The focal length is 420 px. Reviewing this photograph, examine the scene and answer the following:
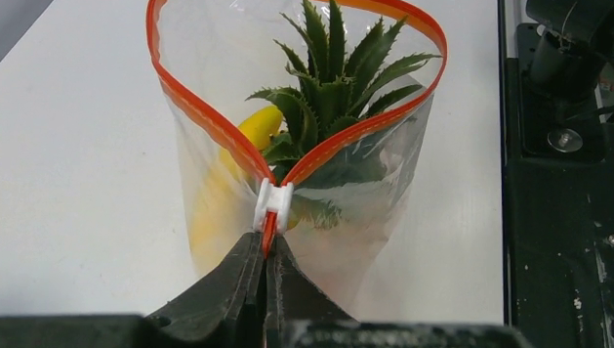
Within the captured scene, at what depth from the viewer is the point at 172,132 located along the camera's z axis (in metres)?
0.49

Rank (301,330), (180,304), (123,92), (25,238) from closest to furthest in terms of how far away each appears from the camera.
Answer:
(301,330), (180,304), (25,238), (123,92)

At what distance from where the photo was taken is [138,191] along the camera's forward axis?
448mm

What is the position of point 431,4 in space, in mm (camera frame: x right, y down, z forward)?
(164, -224, 580)

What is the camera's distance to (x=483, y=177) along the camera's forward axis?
416 mm

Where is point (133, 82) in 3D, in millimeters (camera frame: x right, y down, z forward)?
(-233, -122, 557)

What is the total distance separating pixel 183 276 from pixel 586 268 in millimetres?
344

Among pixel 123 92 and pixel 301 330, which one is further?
pixel 123 92

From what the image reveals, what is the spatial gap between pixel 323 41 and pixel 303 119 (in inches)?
1.57

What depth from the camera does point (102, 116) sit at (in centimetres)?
52.3

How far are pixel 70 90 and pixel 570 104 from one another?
60.2cm

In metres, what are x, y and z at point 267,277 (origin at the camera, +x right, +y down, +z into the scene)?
(-0.010, 0.025, 0.102)

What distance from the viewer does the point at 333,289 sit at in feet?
1.16

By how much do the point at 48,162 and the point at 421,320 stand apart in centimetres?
44.7

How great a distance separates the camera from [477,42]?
52.9 centimetres

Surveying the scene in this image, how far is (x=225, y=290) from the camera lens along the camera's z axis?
0.09 m

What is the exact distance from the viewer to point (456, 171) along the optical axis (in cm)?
42.3

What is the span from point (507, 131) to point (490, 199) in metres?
0.09

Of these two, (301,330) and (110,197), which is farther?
(110,197)

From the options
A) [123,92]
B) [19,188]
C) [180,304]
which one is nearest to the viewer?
[180,304]

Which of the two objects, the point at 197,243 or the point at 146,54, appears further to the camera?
the point at 146,54

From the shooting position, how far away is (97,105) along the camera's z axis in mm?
538

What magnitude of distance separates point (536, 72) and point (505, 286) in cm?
22.8
